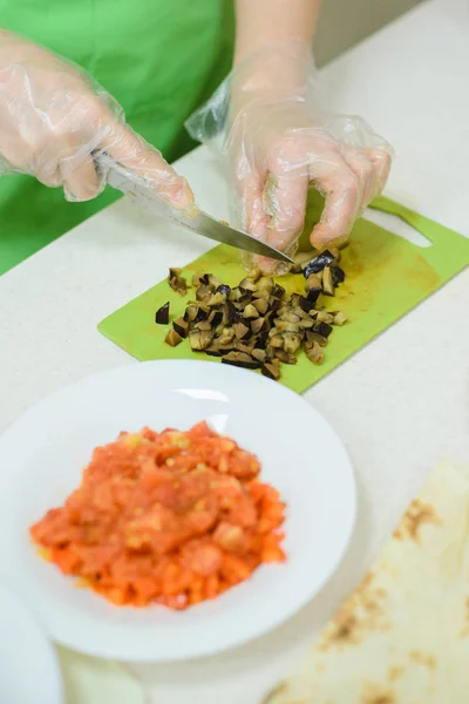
Q: Find the depth of the transparent plastic glove @ <290, 149>. [m] Tell me briefly.
A: Close to 0.909 metres.
Q: From this vantage point, how far off is the knife in m? Answer in a sentence.
A: It's 0.907 metres away.
